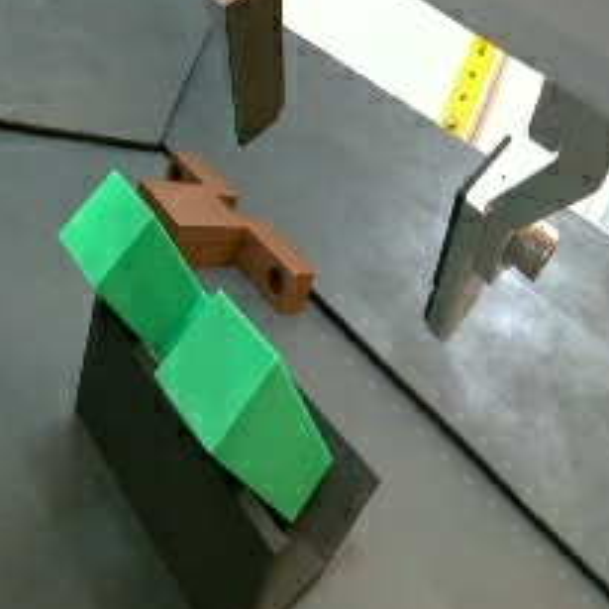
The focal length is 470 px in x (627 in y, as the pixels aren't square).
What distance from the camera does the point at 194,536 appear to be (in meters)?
0.178

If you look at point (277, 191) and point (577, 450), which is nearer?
point (577, 450)

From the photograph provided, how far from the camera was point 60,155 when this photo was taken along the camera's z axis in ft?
1.376

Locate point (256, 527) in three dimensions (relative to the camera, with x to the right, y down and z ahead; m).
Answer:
(-0.016, 0.056, 0.156)

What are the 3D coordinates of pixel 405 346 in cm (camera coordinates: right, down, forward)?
(8.4, 2.6, 38.7)

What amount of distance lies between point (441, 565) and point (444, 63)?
44.1 cm

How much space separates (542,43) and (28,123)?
46.3 cm

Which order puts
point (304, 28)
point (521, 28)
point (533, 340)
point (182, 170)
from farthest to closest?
point (304, 28)
point (182, 170)
point (533, 340)
point (521, 28)

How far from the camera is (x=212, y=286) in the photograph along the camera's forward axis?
36.9 cm

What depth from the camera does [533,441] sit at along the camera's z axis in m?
0.339

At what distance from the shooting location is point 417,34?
54.7 cm

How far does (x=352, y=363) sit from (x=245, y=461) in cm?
22.8

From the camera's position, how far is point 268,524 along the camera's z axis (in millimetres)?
159

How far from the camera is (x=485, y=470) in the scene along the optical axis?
1.136 feet

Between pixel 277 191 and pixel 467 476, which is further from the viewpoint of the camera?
pixel 277 191

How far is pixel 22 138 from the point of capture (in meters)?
0.411

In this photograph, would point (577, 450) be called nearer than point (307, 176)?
Yes

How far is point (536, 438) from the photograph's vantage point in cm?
34.0

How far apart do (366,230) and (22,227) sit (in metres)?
0.280

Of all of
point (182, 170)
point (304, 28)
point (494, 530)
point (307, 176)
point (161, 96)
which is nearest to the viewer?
point (494, 530)

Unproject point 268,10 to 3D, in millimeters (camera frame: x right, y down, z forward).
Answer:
(-11, -70, 145)

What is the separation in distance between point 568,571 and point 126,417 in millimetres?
286

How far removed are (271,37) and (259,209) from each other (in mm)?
330
